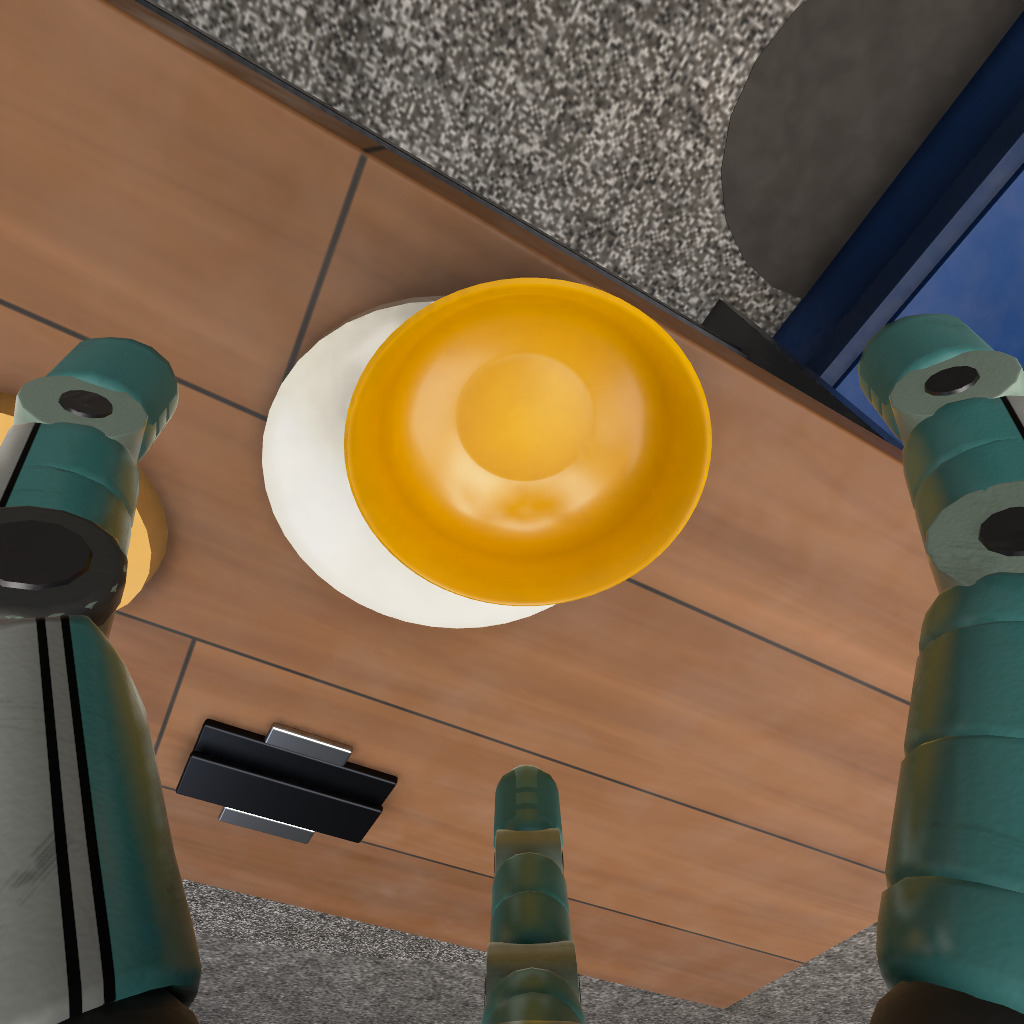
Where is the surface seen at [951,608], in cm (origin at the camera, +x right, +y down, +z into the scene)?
(4.6, 1.0, 6.4)

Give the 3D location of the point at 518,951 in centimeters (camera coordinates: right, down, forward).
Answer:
(0.1, 8.7, 12.2)

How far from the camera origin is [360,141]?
217 mm

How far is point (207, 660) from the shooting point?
331mm

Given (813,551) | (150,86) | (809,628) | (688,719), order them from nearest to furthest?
(150,86), (813,551), (809,628), (688,719)

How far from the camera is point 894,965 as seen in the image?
0.048m

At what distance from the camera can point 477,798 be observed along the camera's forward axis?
39.9 centimetres

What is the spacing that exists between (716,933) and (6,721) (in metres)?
0.590

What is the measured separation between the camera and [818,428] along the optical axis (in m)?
0.259

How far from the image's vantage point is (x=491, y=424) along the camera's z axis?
0.236 m

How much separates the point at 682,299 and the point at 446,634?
860mm

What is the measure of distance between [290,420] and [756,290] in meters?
0.956

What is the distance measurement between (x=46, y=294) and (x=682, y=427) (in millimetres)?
238

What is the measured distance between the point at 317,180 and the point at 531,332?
0.089m

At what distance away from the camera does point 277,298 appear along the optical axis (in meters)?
0.230

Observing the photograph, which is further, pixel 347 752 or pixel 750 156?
pixel 750 156

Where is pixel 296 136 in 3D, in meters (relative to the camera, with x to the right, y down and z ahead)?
(-0.071, -0.124, 0.202)

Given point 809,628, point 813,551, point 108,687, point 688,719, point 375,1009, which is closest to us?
point 108,687

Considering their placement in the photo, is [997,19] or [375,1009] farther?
[375,1009]

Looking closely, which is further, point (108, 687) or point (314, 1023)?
point (314, 1023)

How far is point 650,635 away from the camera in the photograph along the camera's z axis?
1.057 ft

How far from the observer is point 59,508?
0.074 meters

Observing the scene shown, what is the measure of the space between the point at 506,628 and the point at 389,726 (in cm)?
10.4
